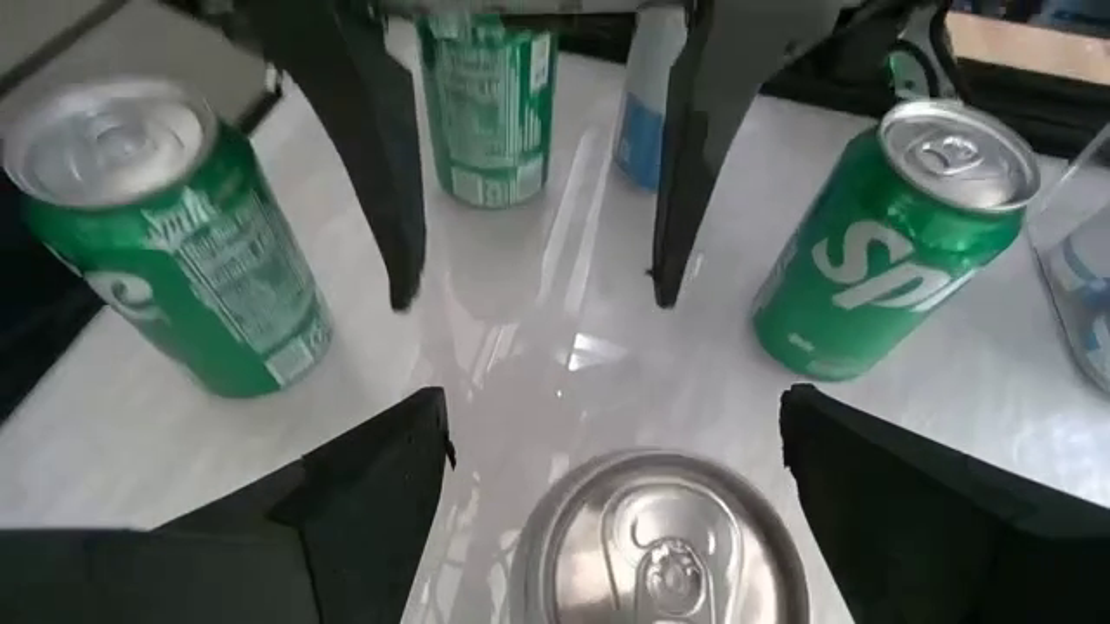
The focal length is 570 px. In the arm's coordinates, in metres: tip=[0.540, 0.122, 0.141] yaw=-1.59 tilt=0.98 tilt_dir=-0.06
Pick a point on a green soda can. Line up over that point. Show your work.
Green soda can: pixel (914, 214)
Spot straight below the gripper: (565, 566)
Error right in the image: about 0.107 m
Error up in the image: about 0.088 m
Image right, in the arm's axes = (cos(yaw), sin(yaw)) = (cos(-1.59), sin(-1.59)) = (-0.019, -1.000)
Image up, in the arm's axes = (-sin(yaw), cos(yaw)) = (1.000, -0.019)
Move = error right * image right + error up * image up = 0.107 * (-0.019, -1.000) + 0.088 * (1.000, -0.019) = (0.086, -0.109) m
Goal = tip + move = (0.540, 0.122) + (0.086, -0.109) = (0.626, 0.013) m
Distance to move = sqrt(0.086^2 + (-0.109)^2) = 0.139 m
Already lined up (within 0.02 m)? 0.139 >= 0.02, so no
